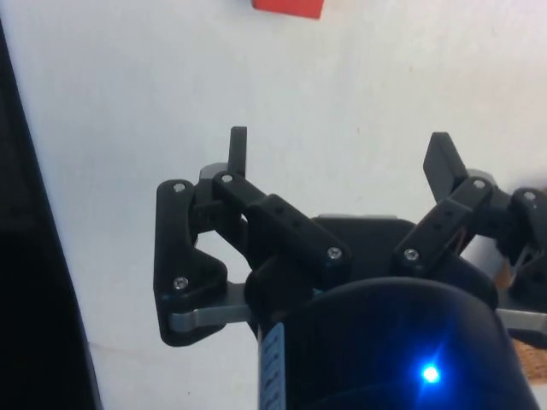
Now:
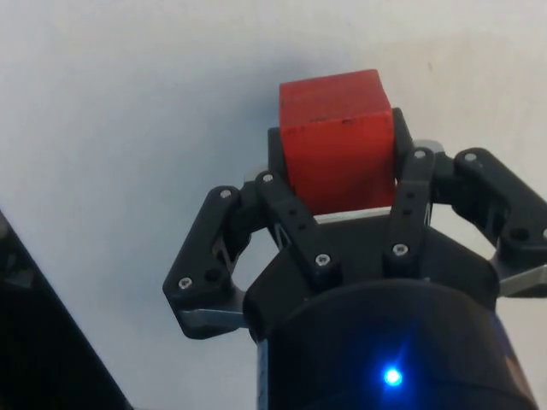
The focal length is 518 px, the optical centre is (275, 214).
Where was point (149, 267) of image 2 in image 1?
[149, 193]
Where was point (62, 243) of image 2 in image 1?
[77, 159]
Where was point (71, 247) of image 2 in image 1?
[84, 164]
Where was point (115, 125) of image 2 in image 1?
[165, 65]
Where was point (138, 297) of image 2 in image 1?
[129, 219]
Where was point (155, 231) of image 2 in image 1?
[165, 161]
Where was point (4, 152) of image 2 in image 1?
[55, 68]
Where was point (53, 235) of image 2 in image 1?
[71, 151]
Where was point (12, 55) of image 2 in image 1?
out of view
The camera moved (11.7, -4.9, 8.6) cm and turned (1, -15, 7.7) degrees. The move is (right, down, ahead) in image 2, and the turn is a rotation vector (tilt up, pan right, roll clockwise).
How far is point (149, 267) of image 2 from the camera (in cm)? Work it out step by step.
Same point in image 1: (149, 193)
Lens distortion: small
Without the rotation = (149, 193) rotated by (-1, 15, -7.7) degrees = (286, 210)
Parallax in x = 286 - 149 = 137 px
Pixels from centre = 286 - 275 = 11 px
Depth = (focal length × move right - pixels from centre × move ahead) / parallax = (518 × 11.7 - 11 × 8.6) / 137 = (6060.6 - 94.6) / 137 = 5966 / 137 = 43.5 cm
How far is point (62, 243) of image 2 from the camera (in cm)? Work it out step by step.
Same point in image 1: (77, 159)
Lens distortion: small
Without the rotation = (77, 159) rotated by (-1, 15, -7.7) degrees = (217, 188)
Parallax in x = 217 - 62 = 155 px
Pixels from centre = 217 - 275 = -58 px
Depth = (focal length × move right - pixels from centre × move ahead) / parallax = (518 × 11.7 - (-58) × 8.6) / 155 = (6060.6 - (-498.8)) / 155 = 6559.4 / 155 = 42.3 cm
